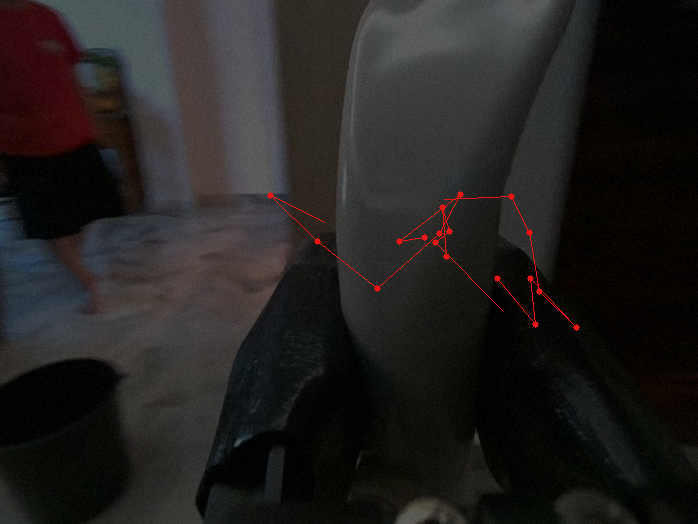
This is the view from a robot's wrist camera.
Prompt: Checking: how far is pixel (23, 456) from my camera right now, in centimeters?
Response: 79.1cm

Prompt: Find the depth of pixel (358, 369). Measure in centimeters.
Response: 6.0cm

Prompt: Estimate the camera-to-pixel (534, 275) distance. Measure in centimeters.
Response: 6.5cm

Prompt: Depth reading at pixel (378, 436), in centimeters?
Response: 6.5cm

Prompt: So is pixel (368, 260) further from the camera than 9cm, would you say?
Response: no

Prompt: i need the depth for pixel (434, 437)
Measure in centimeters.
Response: 6.5cm

